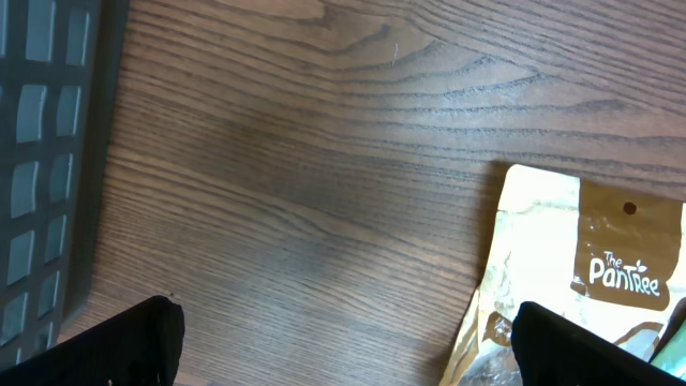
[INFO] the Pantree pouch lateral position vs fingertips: 134 mm to the right
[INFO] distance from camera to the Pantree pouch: 191 mm
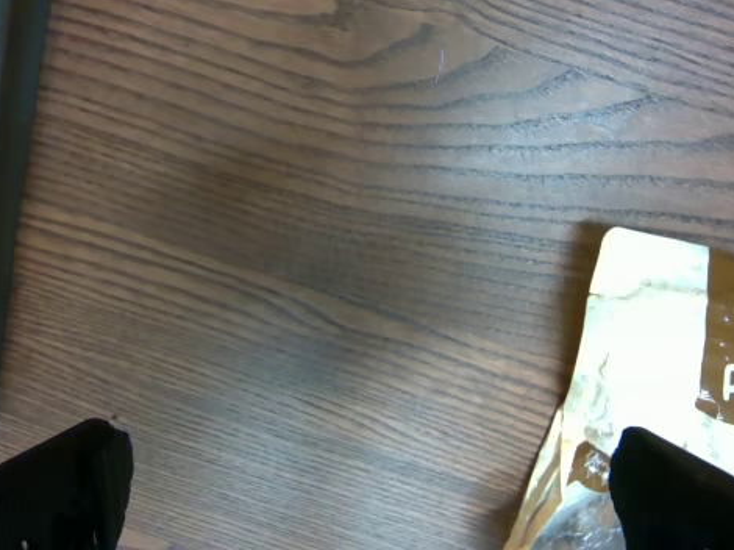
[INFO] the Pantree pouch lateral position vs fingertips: 134 mm to the right
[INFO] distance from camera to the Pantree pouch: 191 mm
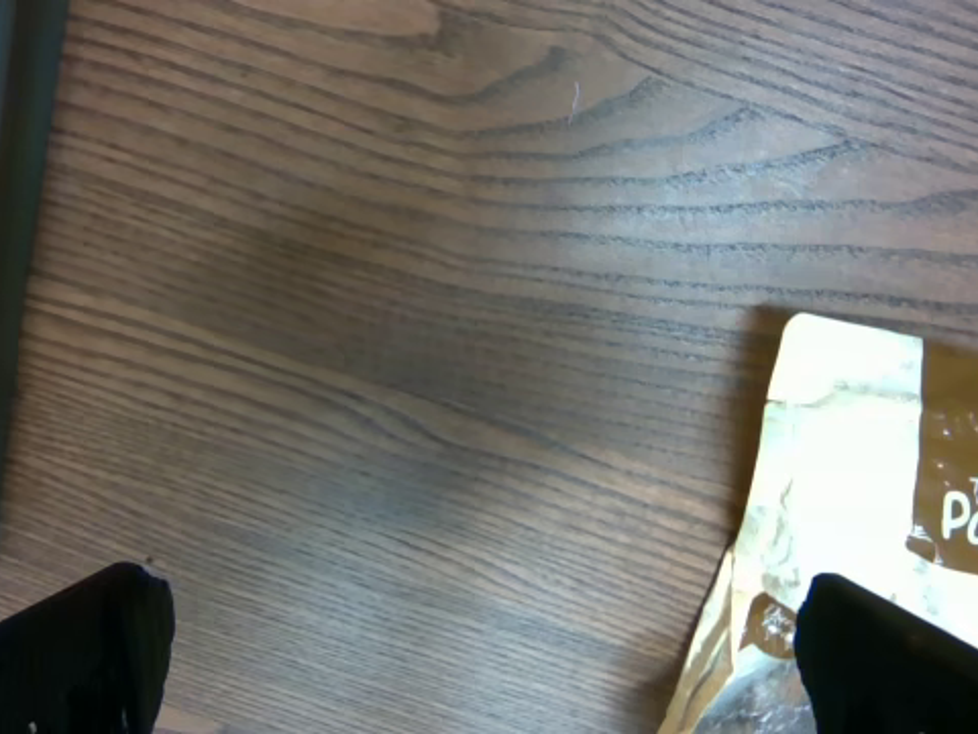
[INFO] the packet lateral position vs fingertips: 134 mm to the right
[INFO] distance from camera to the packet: 191 mm
